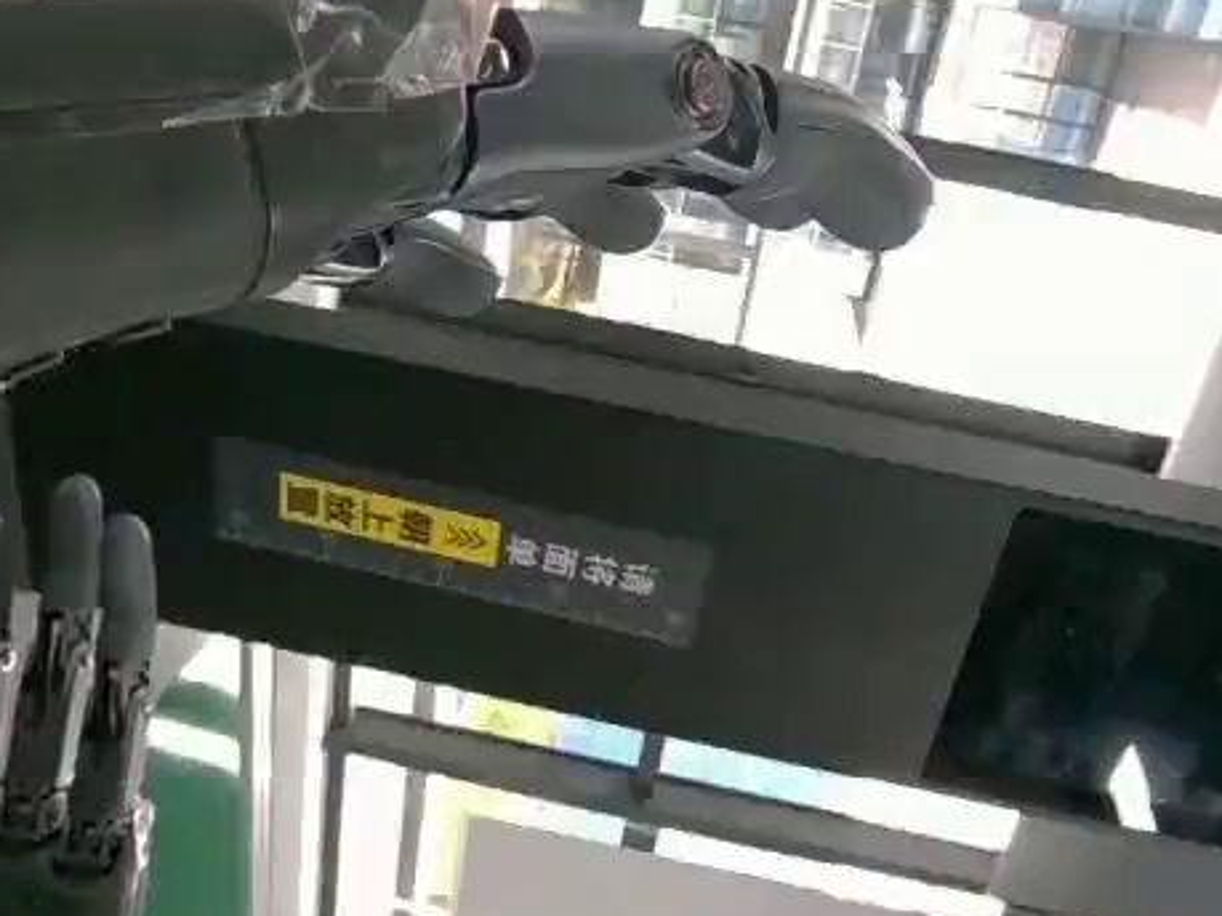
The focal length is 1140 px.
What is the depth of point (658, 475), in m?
0.448
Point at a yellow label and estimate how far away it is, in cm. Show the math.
Position in the image: (328, 507)
Edge pixels: (279, 494), (499, 545)
Size in pixels = √((499 − 279)² + (545 − 494)²) = 226 px
Physical size ≈ 9.6 cm
Distance = focal length × physical size ÷ size in pixels = 1140 × 9.6 ÷ 226 = 48.4 cm
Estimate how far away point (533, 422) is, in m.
0.445
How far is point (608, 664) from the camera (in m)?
0.487
